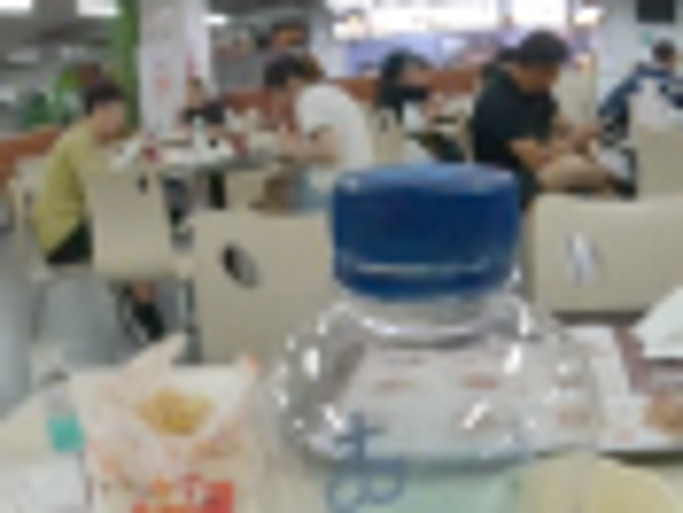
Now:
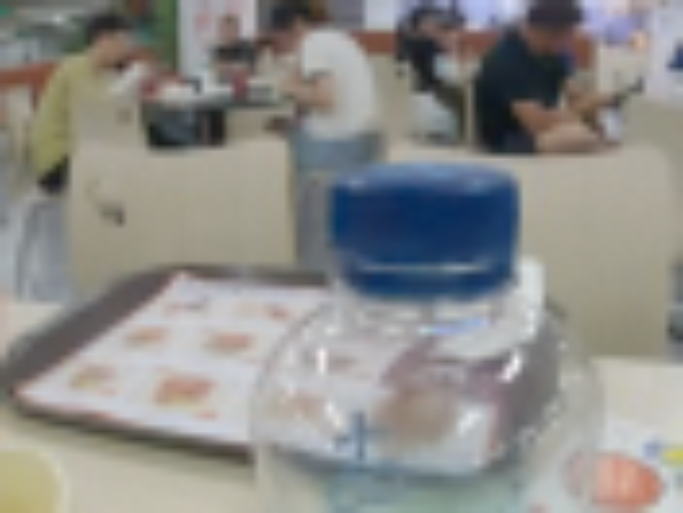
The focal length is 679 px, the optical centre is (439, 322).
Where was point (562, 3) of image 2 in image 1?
[548, 41]
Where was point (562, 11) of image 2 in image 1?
[549, 49]
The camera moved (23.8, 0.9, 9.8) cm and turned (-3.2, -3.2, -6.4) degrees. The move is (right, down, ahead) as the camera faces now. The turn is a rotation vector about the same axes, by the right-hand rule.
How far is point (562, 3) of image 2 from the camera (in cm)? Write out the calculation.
Match in image 1: (548, 41)
Lens distortion: too large to triangulate
Depth ≈ 241.4 cm
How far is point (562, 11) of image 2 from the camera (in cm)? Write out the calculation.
Match in image 1: (549, 49)
Lens distortion: too large to triangulate
Depth ≈ 241.8 cm
